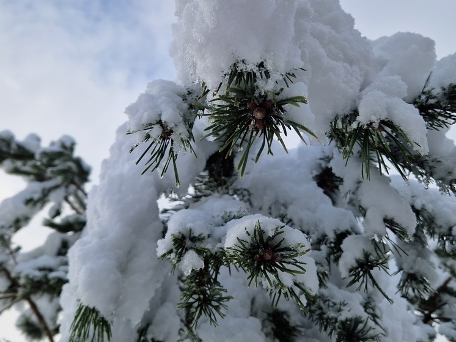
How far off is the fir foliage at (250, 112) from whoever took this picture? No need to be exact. 27 centimeters
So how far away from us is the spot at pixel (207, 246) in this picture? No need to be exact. 34 centimeters
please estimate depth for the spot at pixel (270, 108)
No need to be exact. 26 centimeters
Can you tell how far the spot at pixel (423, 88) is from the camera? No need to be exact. 37 centimeters
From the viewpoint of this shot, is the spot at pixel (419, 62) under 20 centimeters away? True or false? false
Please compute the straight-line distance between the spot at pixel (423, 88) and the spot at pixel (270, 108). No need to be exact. 23 centimeters
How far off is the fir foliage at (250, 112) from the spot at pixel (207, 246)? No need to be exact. 15 centimeters
